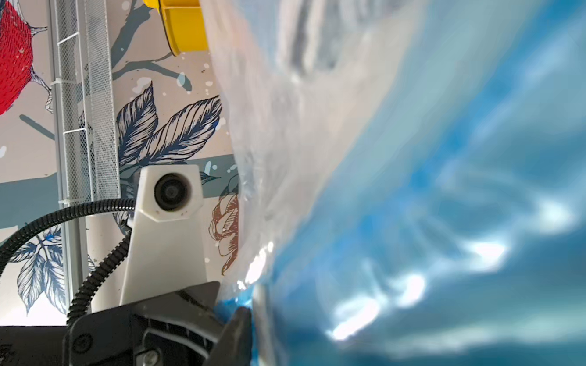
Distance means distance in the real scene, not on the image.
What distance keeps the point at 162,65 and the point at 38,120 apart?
266 millimetres

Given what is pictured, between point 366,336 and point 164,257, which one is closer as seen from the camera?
point 366,336

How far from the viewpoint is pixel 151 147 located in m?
0.654

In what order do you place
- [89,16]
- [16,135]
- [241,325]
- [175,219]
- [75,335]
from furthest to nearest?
[16,135]
[89,16]
[175,219]
[75,335]
[241,325]

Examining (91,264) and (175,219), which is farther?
(91,264)

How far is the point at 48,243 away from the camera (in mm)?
625

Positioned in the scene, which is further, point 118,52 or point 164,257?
point 118,52

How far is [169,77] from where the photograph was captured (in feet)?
2.137

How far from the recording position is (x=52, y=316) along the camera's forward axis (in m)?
0.638

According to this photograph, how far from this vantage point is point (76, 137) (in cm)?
56.6

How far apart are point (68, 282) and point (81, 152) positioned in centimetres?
23.4

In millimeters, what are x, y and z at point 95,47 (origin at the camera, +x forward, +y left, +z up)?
(554, 380, 246)

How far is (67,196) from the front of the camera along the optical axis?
0.568 meters

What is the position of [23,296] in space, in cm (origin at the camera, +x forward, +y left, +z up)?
(62.6, 54.0, -20.9)

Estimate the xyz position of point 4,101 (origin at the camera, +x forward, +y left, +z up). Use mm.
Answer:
(594, 584, 156)

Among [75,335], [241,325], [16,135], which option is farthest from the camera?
[16,135]

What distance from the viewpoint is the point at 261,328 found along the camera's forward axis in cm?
10.8

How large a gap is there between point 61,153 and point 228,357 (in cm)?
65.6

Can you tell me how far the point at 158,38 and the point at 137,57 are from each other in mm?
60

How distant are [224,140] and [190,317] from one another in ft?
1.897

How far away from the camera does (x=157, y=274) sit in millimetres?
192

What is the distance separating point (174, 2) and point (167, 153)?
341 mm

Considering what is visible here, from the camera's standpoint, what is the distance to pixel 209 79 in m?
0.667
